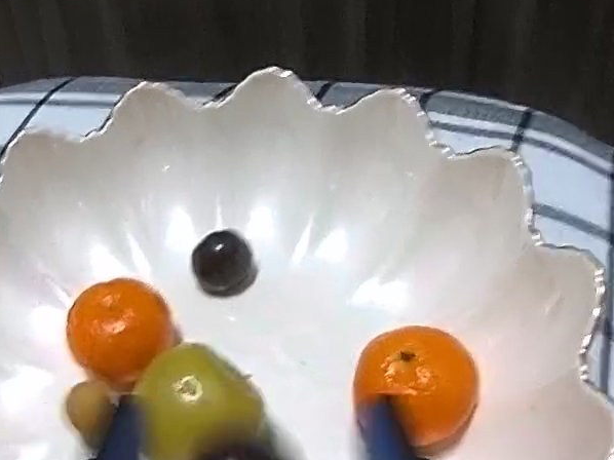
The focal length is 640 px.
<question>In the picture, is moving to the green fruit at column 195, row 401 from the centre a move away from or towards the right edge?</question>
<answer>Away from.</answer>
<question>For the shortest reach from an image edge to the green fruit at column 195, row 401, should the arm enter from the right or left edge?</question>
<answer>Left.</answer>
